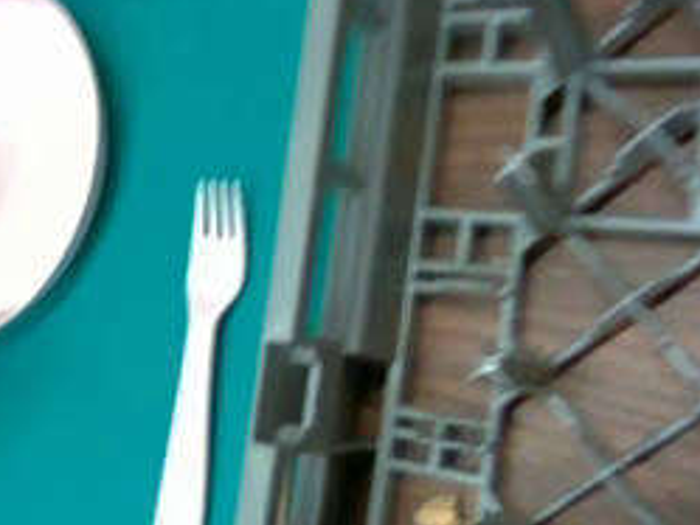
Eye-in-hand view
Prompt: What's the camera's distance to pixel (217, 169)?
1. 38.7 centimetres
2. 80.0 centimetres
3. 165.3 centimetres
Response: 1.

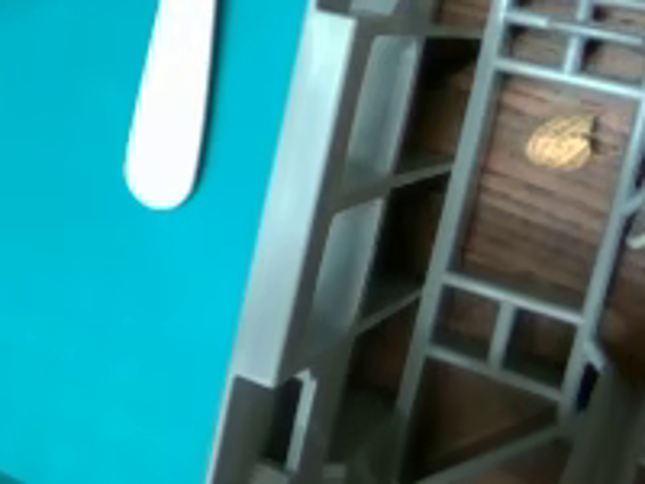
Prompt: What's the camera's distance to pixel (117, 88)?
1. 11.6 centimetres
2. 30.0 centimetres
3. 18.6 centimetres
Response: 2.

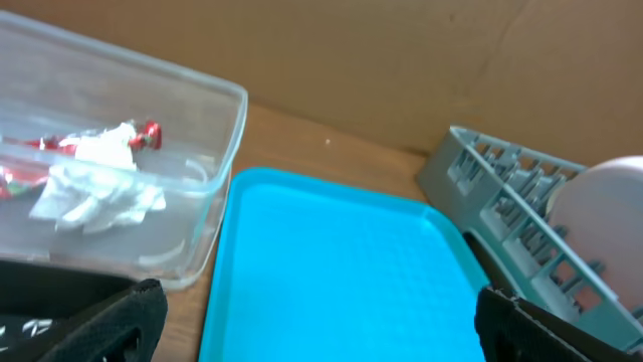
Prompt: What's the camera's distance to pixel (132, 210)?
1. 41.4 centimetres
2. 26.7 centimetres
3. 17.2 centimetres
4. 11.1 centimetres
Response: 2.

